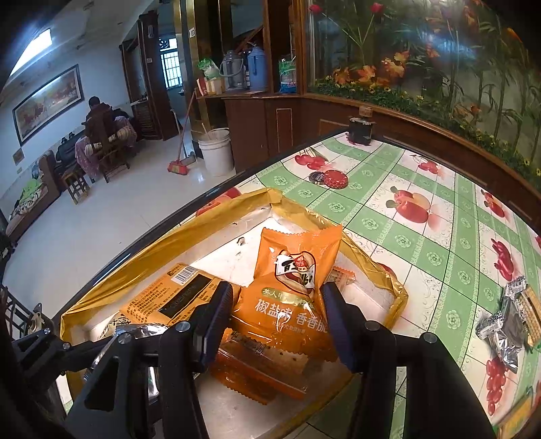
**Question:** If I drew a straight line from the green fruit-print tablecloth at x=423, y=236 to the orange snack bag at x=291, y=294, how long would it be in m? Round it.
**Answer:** approx. 0.22 m

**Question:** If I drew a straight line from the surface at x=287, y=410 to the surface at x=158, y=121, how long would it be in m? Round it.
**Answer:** approx. 3.84 m

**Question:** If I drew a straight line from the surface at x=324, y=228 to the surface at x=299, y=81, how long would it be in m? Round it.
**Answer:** approx. 1.28 m

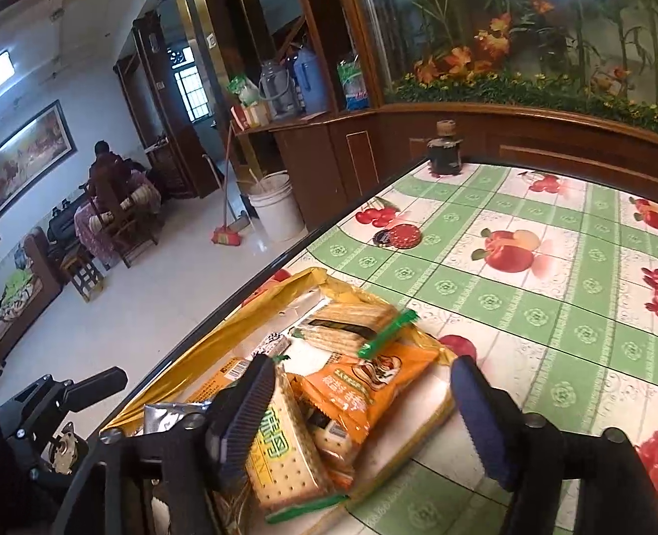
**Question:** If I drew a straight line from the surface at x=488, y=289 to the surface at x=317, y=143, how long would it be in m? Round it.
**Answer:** approx. 1.33 m

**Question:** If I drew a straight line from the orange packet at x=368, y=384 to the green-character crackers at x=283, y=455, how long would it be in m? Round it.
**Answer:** approx. 0.07 m

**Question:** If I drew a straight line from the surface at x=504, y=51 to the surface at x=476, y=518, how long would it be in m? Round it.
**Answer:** approx. 1.25 m

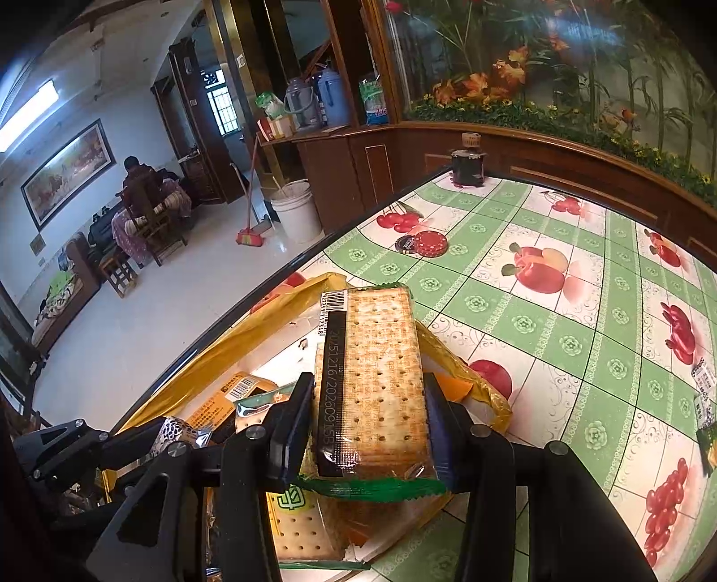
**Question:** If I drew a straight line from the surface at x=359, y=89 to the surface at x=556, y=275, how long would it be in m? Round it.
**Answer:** approx. 1.38 m

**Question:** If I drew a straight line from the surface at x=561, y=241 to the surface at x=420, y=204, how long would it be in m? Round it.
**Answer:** approx. 0.21 m

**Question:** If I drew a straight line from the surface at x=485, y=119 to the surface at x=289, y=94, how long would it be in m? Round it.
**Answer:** approx. 1.04 m

